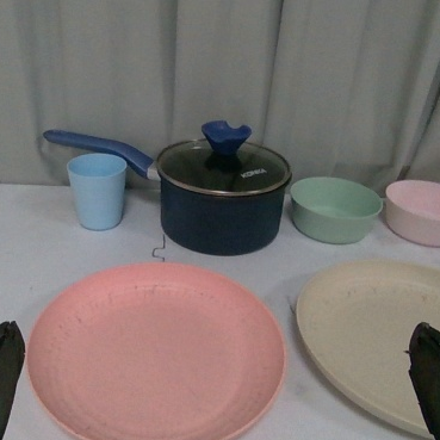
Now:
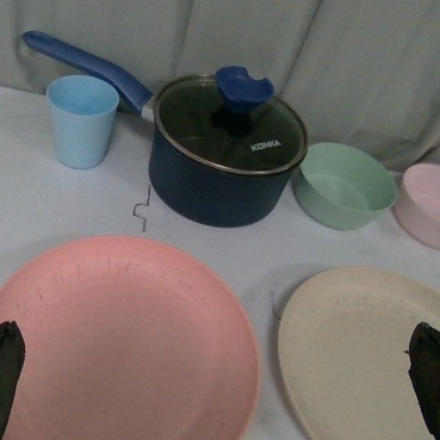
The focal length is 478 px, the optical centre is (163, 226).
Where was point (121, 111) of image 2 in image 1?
[130, 186]
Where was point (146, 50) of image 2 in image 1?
[143, 128]
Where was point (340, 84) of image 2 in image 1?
[308, 125]
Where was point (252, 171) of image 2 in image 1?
[246, 191]
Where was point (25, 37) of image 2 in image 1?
[45, 134]
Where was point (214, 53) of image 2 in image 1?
[198, 119]
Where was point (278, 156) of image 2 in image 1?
[267, 180]
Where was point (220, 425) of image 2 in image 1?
[256, 393]
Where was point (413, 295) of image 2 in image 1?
[417, 277]
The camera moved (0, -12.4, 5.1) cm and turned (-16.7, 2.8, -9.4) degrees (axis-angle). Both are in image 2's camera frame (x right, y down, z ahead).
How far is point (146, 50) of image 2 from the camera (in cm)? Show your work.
In image 1: (143, 128)
Lens distortion: small
Without the rotation = (143, 128) rotated by (16.7, -2.8, 9.4) degrees = (146, -35)
Shift in y = -35 − 50 = -85 px
Pixels from centre = -35 − 226 = -261 px
Depth = (focal length × move down − pixels from centre × move ahead) ÷ shift = (478 × (-12.4) − (-261) × 5.1) ÷ (-85) = (-5927.2 − (-1331.1)) ÷ (-85) = -4596.1 ÷ (-85) = 54.1 cm
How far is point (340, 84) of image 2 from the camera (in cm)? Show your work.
In image 1: (308, 125)
Lens distortion: small
Without the rotation = (308, 125) rotated by (16.7, -2.8, 9.4) degrees = (324, -4)
Shift in y = -4 − 84 = -88 px
Pixels from centre = -4 − 226 = -230 px
Depth = (focal length × move down − pixels from centre × move ahead) ÷ shift = (478 × (-12.4) − (-230) × 5.1) ÷ (-88) = (-5927.2 − (-1173)) ÷ (-88) = -4754.2 ÷ (-88) = 54.0 cm
